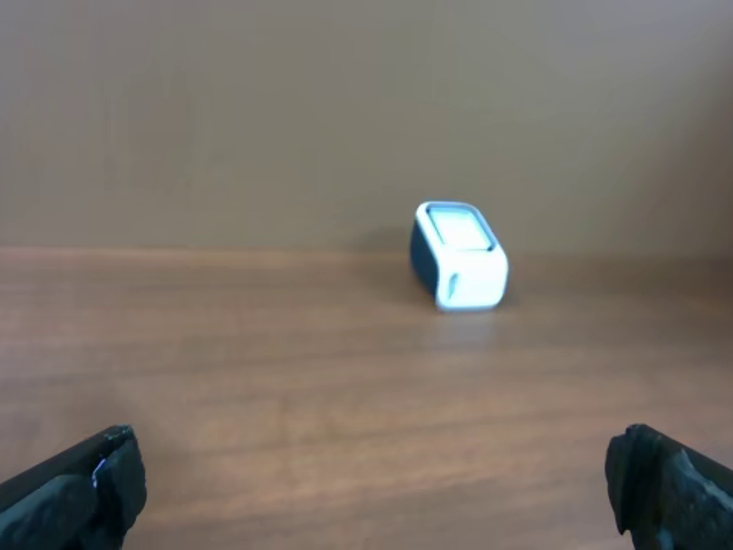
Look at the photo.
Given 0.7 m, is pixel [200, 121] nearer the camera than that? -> yes
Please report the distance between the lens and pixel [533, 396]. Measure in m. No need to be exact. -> about 0.44 m
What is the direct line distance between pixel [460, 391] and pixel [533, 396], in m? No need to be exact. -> about 0.07 m
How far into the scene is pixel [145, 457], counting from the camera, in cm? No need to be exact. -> about 33 cm
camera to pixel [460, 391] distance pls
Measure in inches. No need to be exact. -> about 17 in
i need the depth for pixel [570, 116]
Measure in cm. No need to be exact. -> about 67 cm
